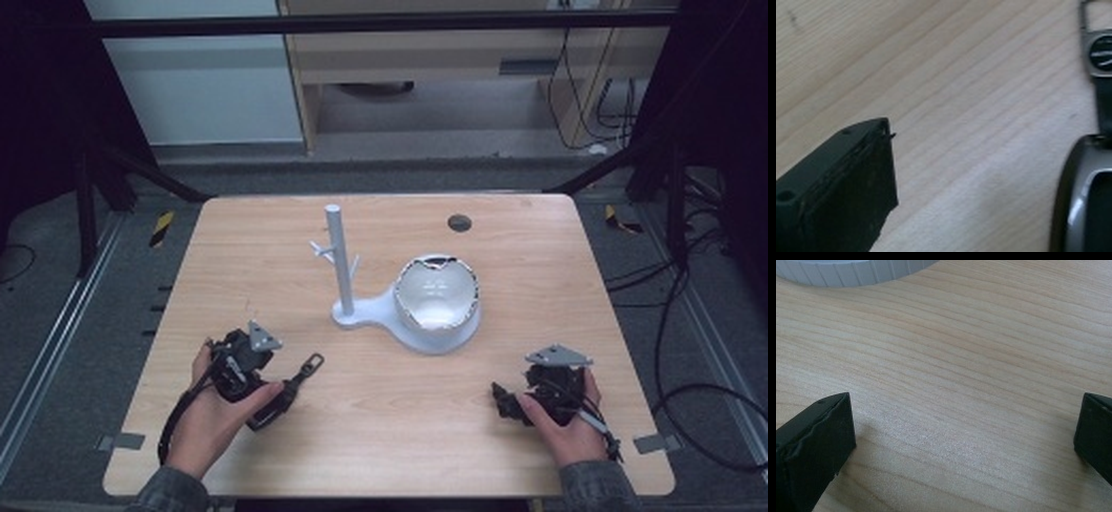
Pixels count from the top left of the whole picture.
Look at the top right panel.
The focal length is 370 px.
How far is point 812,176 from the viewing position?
0.239 feet

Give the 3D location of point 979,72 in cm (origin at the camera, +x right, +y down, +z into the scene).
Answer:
(1.6, -2.4, 16.2)

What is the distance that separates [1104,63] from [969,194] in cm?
7.5

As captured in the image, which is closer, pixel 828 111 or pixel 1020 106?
pixel 1020 106

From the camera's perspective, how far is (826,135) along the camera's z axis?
179 mm

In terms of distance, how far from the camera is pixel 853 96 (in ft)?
0.587

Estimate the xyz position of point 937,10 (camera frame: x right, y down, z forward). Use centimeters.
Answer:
(-0.3, -5.4, 17.5)

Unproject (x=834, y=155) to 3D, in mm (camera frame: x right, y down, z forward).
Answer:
(-21, 6, 80)

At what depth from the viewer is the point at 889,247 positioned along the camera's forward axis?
0.158 metres

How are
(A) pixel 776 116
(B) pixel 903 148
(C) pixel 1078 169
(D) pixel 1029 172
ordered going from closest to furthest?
(C) pixel 1078 169, (D) pixel 1029 172, (B) pixel 903 148, (A) pixel 776 116

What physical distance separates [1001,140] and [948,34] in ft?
0.182

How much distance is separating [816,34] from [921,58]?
5.7 cm

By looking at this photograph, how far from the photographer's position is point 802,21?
198 mm

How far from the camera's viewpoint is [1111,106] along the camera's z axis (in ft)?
0.430

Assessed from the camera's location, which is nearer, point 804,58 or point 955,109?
point 955,109

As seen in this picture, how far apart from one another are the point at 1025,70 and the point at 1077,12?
0.113 ft

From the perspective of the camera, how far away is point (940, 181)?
0.516 feet

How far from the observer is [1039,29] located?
157 millimetres

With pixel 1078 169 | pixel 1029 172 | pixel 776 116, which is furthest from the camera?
pixel 776 116

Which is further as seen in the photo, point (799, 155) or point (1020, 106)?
point (799, 155)

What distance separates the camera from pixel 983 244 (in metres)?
0.146

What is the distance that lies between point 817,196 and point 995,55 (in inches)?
4.32

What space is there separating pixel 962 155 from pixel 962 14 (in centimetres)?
6.5
